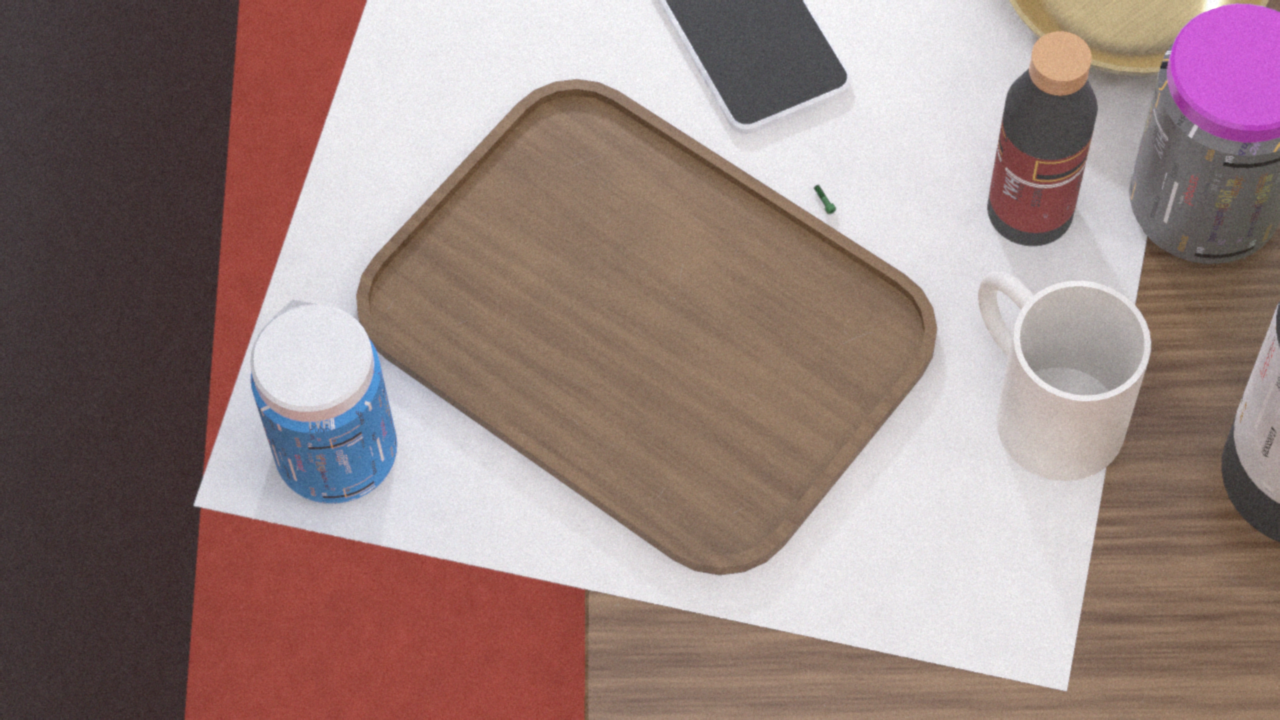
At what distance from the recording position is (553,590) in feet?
7.42

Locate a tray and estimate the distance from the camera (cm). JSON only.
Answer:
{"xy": [648, 324], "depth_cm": 147.8}

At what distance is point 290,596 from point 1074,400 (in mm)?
1057

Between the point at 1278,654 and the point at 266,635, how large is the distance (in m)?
1.07

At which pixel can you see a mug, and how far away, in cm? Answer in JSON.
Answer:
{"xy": [1071, 359], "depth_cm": 145.0}

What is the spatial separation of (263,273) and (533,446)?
1.02 m

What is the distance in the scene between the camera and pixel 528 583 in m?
2.27

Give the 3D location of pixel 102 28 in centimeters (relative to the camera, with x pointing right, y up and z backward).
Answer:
(-38.1, 23.5, -193.9)

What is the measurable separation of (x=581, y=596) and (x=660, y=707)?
0.88m

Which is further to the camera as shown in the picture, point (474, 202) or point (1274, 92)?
point (474, 202)

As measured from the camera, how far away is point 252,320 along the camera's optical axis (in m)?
2.39

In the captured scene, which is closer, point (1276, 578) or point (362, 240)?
point (1276, 578)

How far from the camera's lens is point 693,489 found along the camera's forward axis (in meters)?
1.43

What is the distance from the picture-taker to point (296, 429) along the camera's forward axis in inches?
53.36

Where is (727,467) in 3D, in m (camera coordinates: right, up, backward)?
(0.046, -0.056, -1.437)

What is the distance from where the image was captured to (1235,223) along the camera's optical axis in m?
1.45

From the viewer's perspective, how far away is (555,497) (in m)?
1.44

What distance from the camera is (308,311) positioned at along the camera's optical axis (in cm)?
136.4
